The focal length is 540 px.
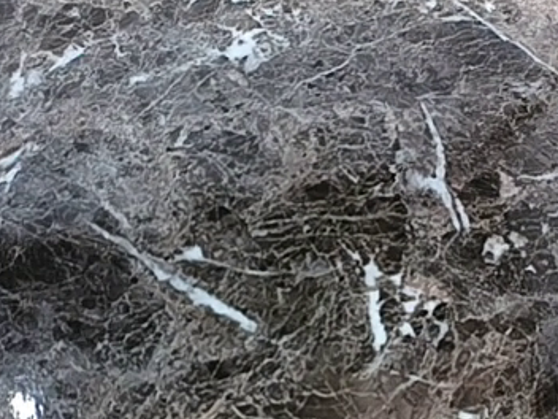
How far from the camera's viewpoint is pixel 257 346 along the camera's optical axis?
22.1 centimetres

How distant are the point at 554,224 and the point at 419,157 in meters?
0.08

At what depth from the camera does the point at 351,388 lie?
22.0 cm

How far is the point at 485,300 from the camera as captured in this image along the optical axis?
0.24 m

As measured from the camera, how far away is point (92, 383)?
20.7cm

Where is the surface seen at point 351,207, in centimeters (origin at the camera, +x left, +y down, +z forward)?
(-3.3, -0.1, 24.9)

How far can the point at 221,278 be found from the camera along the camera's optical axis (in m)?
0.23

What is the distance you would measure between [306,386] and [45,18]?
9.09 inches

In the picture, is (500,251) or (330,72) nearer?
(500,251)

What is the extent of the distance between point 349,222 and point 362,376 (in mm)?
69

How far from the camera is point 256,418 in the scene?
211mm

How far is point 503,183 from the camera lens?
0.27m

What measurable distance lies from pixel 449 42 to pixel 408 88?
4.7cm

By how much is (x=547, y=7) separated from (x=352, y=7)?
0.14 metres

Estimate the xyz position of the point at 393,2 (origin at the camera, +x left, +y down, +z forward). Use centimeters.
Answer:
(-6.6, -12.2, 29.9)

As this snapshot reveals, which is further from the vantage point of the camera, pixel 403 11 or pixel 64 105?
pixel 403 11

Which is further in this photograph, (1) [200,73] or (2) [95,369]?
(1) [200,73]

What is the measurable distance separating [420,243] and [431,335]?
43mm

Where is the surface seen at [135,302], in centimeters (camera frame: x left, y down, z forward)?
(6.0, 3.8, 22.1)

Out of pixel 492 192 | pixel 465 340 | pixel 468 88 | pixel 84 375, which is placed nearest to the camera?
pixel 84 375

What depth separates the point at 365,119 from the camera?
0.876ft

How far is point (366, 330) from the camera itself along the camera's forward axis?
0.23m

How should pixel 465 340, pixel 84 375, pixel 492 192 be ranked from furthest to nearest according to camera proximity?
pixel 492 192 → pixel 465 340 → pixel 84 375
